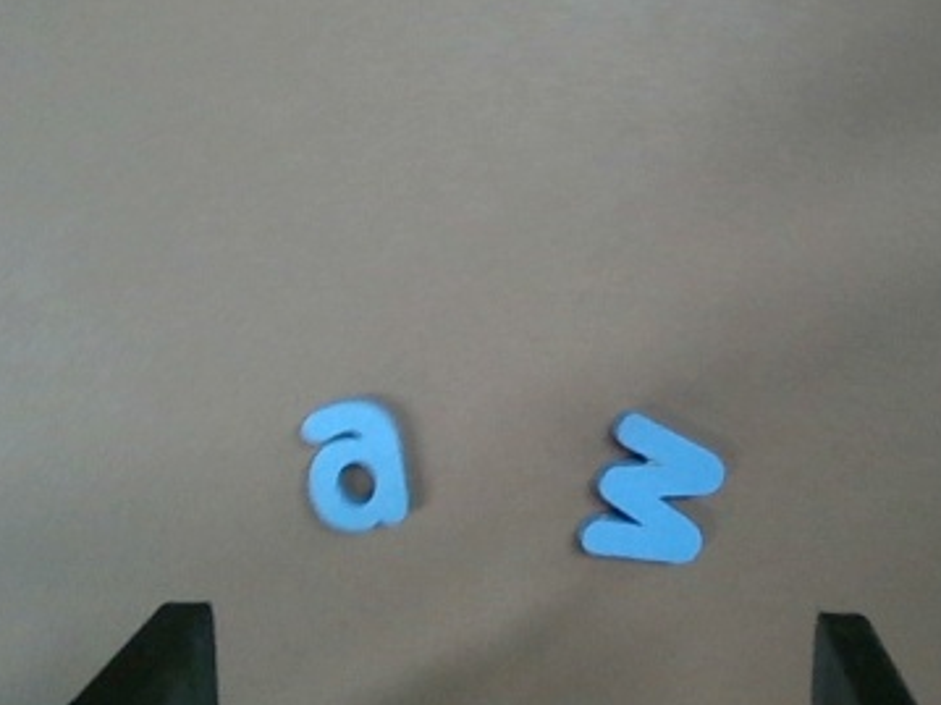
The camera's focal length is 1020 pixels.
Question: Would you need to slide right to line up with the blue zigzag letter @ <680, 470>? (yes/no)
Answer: yes

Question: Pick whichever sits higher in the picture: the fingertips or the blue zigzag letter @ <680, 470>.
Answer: In the picture, the blue zigzag letter @ <680, 470> appears higher than the fingertips.

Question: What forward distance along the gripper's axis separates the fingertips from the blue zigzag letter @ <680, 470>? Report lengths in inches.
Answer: 4.1 in from the fingertips.

